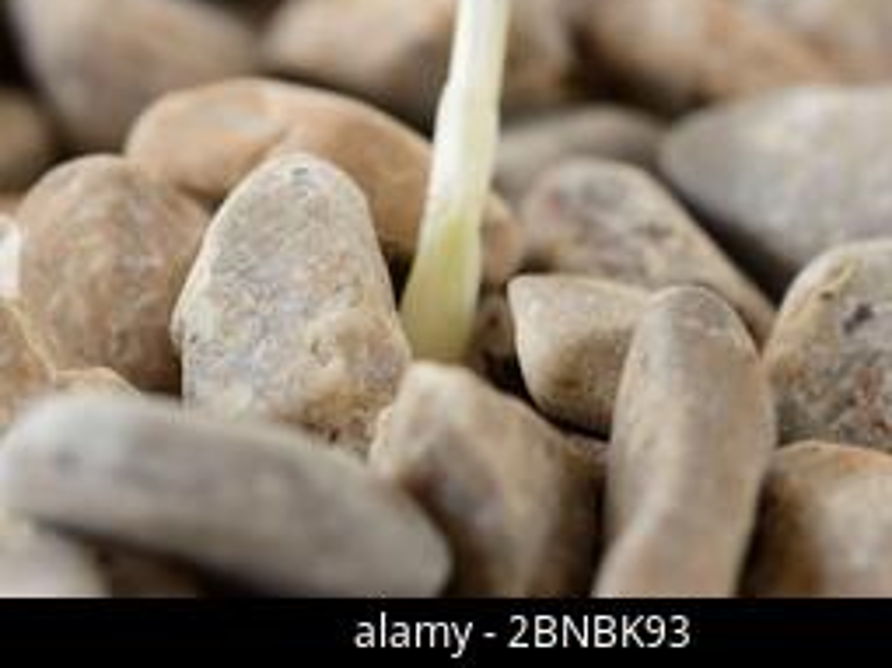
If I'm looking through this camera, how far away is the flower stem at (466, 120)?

Approx. 0.24 m

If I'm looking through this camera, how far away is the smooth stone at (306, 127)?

Approx. 0.25 m

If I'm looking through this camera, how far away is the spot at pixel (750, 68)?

Approx. 0.28 m

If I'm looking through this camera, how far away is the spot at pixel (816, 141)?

Approx. 0.26 m

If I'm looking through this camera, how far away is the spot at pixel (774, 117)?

Approx. 0.27 m

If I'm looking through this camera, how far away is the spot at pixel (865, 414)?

Approx. 0.23 m

